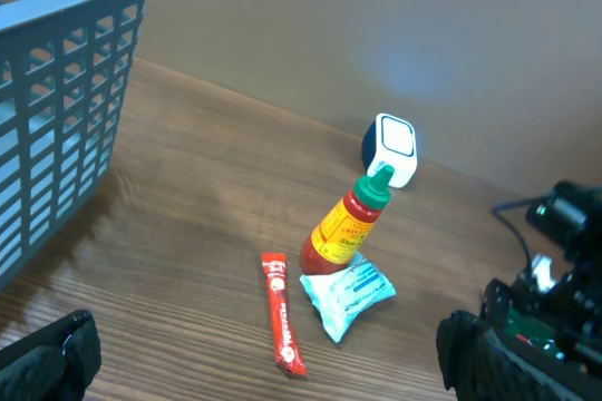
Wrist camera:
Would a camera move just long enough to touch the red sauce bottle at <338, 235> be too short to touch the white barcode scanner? yes
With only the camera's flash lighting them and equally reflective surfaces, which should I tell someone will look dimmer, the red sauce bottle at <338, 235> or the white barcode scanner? the white barcode scanner
